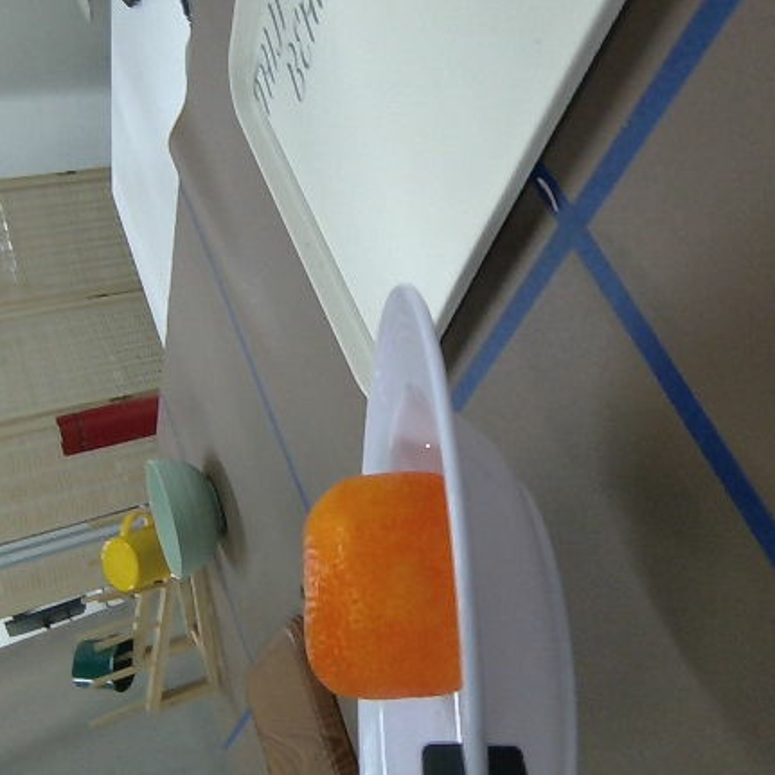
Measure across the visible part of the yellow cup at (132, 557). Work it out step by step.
True size ≈ 8.1 cm
Edge pixels: (121, 524), (142, 588)
Size in the image = √((142 - 121)² + (588 - 524)²) = 67 px
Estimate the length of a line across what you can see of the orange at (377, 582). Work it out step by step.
True size ≈ 6.0 cm
Edge pixels: (370, 474), (386, 698)
Size in the image = √((386 - 370)² + (698 - 474)²) = 225 px
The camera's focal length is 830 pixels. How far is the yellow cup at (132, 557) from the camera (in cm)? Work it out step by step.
Distance = focal length × true size / size in the image = 830 × 8.1 / 67 = 100.3 cm
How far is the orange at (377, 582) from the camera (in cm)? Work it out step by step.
Distance = focal length × true size / size in the image = 830 × 6.0 / 225 = 22.1 cm
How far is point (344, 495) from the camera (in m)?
0.234
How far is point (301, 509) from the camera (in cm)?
63.7
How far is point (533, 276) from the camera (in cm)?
31.2
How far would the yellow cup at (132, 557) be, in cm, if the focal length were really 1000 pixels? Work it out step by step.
Distance = focal length × true size / size in the image = 1000 × 8.1 / 67 = 120.9 cm
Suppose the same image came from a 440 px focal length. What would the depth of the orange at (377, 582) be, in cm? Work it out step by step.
Distance = focal length × true size / size in the image = 440 × 6.0 / 225 = 11.7 cm
